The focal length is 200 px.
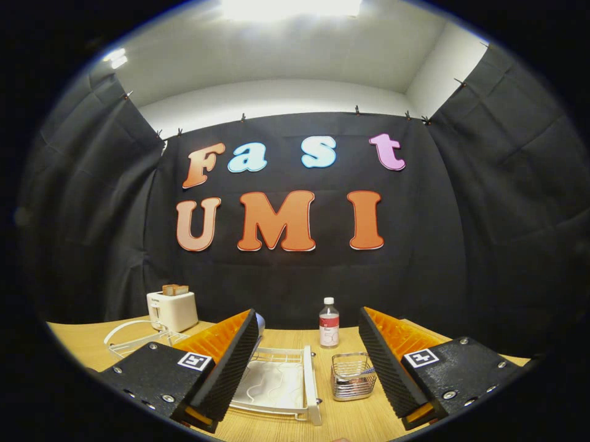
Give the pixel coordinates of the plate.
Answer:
(260,321)

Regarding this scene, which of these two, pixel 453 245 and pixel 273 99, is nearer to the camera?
pixel 453 245

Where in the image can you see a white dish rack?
(310,383)

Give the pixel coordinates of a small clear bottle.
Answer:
[329, 323]

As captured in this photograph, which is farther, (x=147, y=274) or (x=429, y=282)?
(x=147, y=274)

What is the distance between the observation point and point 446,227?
80.1 cm

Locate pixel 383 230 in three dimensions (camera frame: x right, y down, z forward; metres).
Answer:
(0.405, 0.048, 0.865)

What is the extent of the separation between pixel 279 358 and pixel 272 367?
75 mm

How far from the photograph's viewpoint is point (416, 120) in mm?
1046

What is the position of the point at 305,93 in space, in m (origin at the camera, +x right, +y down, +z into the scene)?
(0.070, -1.317, 1.461)

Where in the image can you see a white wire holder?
(131,341)

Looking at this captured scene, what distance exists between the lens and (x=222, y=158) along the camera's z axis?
3.626ft

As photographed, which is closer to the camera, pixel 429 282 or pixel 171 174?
pixel 429 282

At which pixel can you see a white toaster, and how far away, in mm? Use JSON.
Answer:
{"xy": [173, 310], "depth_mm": 523}

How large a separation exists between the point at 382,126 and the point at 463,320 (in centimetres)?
139.9

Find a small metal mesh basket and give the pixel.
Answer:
(351, 377)

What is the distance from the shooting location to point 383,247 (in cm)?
84.0

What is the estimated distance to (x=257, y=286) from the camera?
0.841 meters

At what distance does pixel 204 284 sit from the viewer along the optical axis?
87.1 centimetres

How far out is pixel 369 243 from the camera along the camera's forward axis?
853mm

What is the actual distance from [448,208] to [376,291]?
62.7cm

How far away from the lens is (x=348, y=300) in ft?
2.557

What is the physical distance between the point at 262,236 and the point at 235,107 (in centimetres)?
130.6
